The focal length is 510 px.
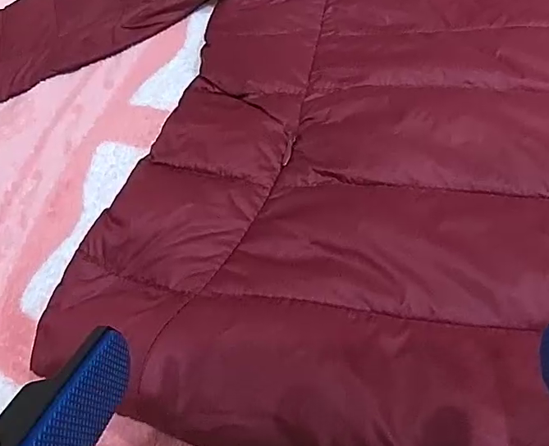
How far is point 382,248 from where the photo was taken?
188 mm

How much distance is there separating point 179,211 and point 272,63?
4.54 inches

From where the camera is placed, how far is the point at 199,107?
10.84 inches

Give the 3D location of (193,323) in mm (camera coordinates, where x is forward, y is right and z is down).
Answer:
(182, -30, 37)

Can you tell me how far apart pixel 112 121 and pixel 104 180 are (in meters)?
0.050

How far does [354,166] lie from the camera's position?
22.0cm

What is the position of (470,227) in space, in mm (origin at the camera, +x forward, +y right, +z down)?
(183, 75, 3)

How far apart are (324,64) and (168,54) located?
0.411 feet

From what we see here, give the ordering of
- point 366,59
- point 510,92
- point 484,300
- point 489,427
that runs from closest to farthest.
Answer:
point 489,427
point 484,300
point 510,92
point 366,59

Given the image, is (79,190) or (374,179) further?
(79,190)

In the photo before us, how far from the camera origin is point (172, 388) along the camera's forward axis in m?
0.167

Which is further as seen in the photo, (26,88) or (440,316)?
(26,88)

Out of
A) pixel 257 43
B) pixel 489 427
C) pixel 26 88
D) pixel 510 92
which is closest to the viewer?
pixel 489 427

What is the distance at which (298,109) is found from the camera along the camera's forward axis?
0.257 metres

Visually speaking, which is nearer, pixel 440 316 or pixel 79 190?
pixel 440 316

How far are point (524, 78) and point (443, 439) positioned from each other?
0.606 feet

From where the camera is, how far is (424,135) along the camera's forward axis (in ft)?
0.720

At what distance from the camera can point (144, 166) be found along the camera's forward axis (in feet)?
0.821

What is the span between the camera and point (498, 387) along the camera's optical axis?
140 mm

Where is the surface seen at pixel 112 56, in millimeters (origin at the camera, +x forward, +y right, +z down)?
(355, -125, -122)

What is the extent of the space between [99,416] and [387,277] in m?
0.114

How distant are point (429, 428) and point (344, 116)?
15.6 centimetres

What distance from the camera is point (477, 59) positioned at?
0.244 metres
